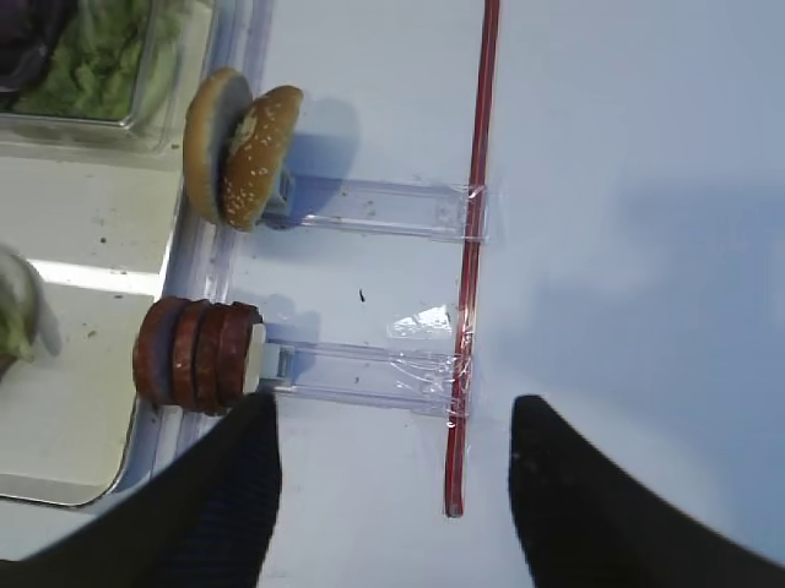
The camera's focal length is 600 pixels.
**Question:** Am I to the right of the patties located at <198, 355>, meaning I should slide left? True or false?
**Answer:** True

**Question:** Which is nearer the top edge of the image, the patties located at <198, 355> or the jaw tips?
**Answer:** The patties located at <198, 355>

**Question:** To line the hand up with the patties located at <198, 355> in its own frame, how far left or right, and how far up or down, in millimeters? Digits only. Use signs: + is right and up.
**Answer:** (-107, -87)

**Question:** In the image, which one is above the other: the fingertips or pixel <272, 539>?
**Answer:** The fingertips

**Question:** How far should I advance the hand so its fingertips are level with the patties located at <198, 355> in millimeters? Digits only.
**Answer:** 190

